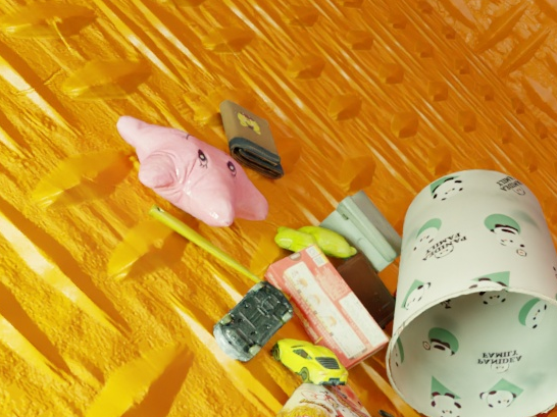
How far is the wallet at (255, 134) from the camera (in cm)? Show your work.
Endpoints: (221, 101), (282, 176)
Real span ≈ 13.4 cm
Apparent span = √((282 - 221)² + (176 - 101)²) = 97 px
Focal length ≈ 940 px
Depth = focal length · real span / apparent span = 940 · 13.4 / 97 = 129.9 cm
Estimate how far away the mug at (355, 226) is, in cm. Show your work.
Endpoints: (337, 204), (394, 260)
Real span ≈ 10.8 cm
Apparent span = √((394 - 337)² + (260 - 204)²) = 80 px
Depth = focal length · real span / apparent span = 940 · 10.8 / 80 = 126.9 cm
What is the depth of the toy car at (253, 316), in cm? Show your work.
Endpoints: (282, 292), (223, 352)
Real span ≈ 8.9 cm
Apparent span = √((282 - 223)² + (352 - 292)²) = 84 px
Depth = focal length · real span / apparent span = 940 · 8.9 / 84 = 99.6 cm
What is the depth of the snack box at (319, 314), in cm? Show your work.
Endpoints: (299, 250), (376, 353)
Real span ≈ 15.2 cm
Apparent span = √((376 - 299)² + (353 - 250)²) = 129 px
Depth = focal length · real span / apparent span = 940 · 15.2 / 129 = 110.8 cm
